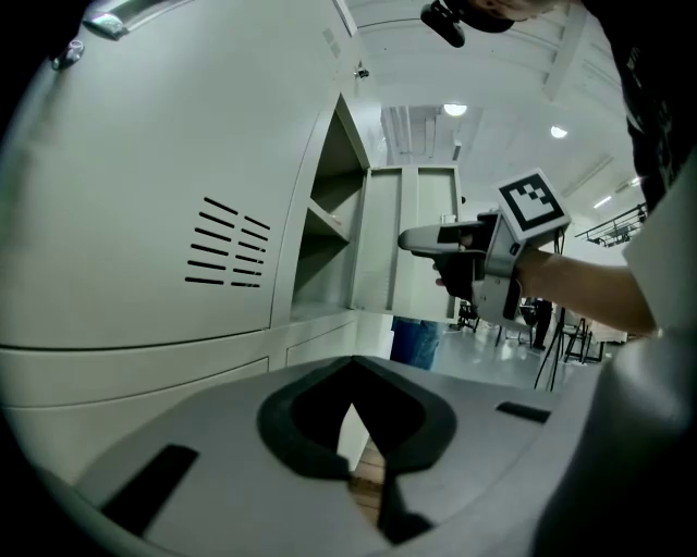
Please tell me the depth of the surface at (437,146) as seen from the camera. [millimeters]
Looks like 3447 millimeters.
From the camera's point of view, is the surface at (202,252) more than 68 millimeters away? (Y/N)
Y
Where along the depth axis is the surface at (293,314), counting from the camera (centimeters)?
I'd estimate 25.0 centimeters.
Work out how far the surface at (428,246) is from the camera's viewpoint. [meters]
Looks like 0.182 meters.
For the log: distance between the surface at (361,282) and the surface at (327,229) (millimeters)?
Roughly 162 millimeters in a straight line.
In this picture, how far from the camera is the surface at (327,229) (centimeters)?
It's about 40.1 centimeters away.
